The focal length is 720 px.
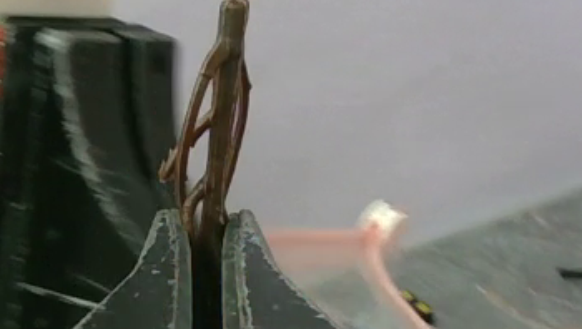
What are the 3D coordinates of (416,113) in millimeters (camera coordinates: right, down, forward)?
(133, -56, 793)

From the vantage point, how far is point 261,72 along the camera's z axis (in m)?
0.731

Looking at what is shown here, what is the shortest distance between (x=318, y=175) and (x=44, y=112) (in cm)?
61.1

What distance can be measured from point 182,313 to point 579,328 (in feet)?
1.957

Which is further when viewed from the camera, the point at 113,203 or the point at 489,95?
the point at 489,95

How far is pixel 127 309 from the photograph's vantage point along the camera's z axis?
0.299 ft

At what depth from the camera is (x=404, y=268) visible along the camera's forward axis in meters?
0.742

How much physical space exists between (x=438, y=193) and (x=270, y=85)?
232 mm

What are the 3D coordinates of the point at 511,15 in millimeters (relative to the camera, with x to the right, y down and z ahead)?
(228, -156, 772)

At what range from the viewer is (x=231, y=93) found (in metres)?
0.126

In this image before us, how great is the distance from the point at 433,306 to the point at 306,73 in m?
0.259

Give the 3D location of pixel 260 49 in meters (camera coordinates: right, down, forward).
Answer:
(-0.032, -0.117, 0.721)

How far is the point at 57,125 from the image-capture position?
0.642 feet

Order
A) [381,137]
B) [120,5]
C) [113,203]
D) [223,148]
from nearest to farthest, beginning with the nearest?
[223,148] < [113,203] < [120,5] < [381,137]

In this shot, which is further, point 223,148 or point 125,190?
point 125,190

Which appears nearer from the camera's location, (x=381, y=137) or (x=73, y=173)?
(x=73, y=173)

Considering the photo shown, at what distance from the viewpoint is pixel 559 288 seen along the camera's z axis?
0.665 metres

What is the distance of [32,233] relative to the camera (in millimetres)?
204

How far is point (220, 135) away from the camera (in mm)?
128

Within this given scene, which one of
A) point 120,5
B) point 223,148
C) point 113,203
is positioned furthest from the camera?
point 120,5

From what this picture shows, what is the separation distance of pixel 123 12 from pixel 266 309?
62.5 cm

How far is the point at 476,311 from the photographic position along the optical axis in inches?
26.13

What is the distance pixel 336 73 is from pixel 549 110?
25.4cm
